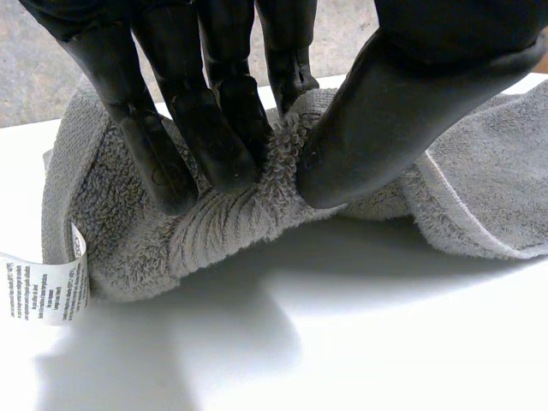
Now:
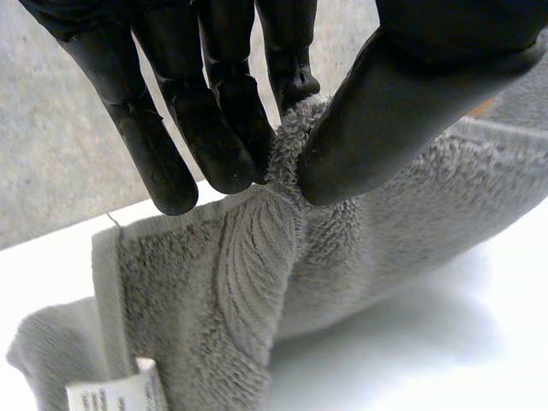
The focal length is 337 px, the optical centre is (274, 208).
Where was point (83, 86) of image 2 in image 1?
out of view
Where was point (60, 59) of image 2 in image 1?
out of view
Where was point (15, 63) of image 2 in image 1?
out of view
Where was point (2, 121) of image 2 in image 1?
out of view
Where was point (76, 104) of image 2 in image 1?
out of view
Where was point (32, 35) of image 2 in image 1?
out of view
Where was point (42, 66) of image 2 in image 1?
out of view
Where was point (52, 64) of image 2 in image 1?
out of view
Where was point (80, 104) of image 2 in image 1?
out of view
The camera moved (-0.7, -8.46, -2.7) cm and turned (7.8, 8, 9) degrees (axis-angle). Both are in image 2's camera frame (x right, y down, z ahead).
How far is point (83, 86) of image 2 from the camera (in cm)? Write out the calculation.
In image 1: out of view, so can't triangulate
Estimated depth ≈ 59.7 cm
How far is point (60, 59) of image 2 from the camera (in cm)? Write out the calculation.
In image 1: out of view, so can't triangulate
Estimated depth ≈ 56.7 cm
